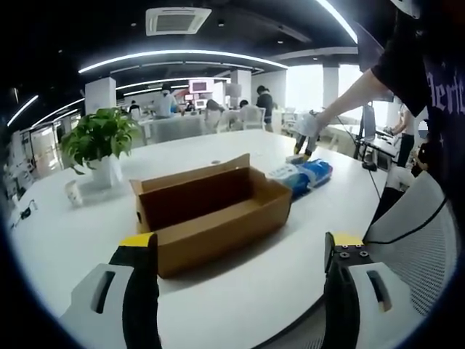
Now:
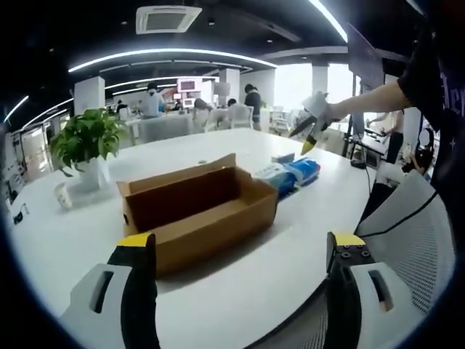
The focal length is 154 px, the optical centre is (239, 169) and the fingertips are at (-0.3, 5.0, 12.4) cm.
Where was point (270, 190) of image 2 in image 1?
[284, 191]
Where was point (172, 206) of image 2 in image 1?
[186, 204]
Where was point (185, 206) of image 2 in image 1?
[199, 205]
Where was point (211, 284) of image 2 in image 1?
[219, 285]
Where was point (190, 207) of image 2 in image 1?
[204, 206]
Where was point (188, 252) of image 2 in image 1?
[201, 251]
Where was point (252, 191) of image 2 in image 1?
[265, 191]
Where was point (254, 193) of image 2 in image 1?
[267, 194]
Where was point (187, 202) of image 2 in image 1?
[201, 201]
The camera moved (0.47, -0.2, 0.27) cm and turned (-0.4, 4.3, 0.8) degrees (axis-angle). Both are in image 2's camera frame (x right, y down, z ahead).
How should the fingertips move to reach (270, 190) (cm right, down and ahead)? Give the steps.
Match in image 1: (284, 191)
Lens distortion: small
Corrected for the turn = (284, 191) rotated by (0.4, -4.3, -0.8) degrees = (272, 189)
Shift in x = 272 - 270 = 2 px, too small to triangulate
Depth ≈ 31.6 cm
Right of the camera ≈ 6.6 cm
Down from the camera ≈ 4.5 cm
Offset = (right, down, depth) - fingertips = (6.6, 4.5, 31.6) - (-0.3, 5.0, 12.4) = (6.9, -0.5, 19.2) cm
Would closing now pinch that exact spot? no
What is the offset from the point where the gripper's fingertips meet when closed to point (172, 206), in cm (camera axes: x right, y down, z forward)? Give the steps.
Match in image 1: (186, 204)
Lens distortion: small
Corrected for the turn = (186, 204) rotated by (0.4, -4.3, -0.8) degrees = (173, 205)
Shift in x = 173 - 172 = 1 px, too small to triangulate
Depth ≈ 32.5 cm
Right of the camera ≈ -15.3 cm
Down from the camera ≈ 8.5 cm
Offset = (right, down, depth) - fingertips = (-15.3, 8.5, 32.5) - (-0.3, 5.0, 12.4) = (-15.0, 3.5, 20.1) cm
Would closing now pinch that exact spot? no
